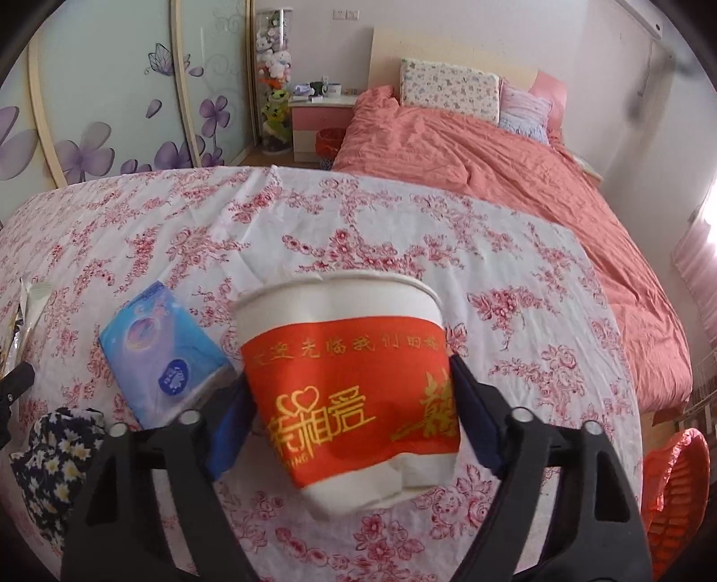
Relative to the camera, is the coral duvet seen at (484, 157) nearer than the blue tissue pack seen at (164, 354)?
No.
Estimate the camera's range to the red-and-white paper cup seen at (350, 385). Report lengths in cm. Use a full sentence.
The distance between the lens and the red-and-white paper cup seen at (350, 385) is 8.2 cm.
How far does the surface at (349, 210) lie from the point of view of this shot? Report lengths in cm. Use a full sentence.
As far as I can tell, the surface at (349, 210) is 20.5 cm from the camera.
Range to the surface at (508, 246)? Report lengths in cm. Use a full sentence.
From where the picture was taken, the surface at (508, 246) is about 19.9 cm away.
